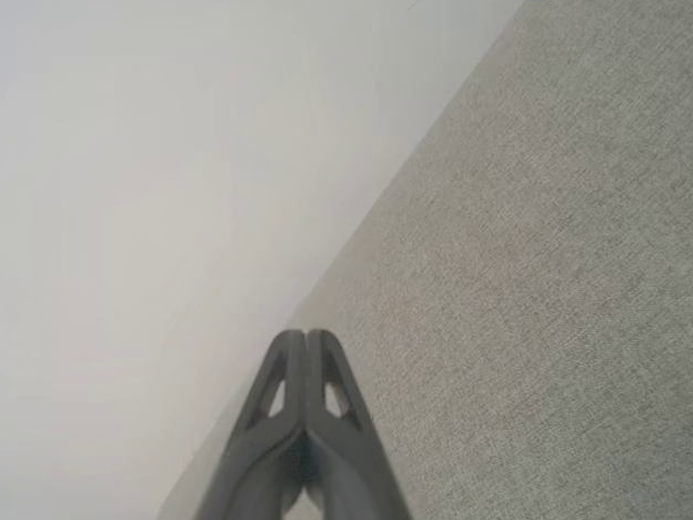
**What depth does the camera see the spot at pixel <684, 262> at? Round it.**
approx. 17 cm

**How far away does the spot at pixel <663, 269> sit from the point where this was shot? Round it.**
approx. 18 cm

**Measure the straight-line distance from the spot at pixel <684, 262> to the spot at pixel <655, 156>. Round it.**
approx. 5 cm

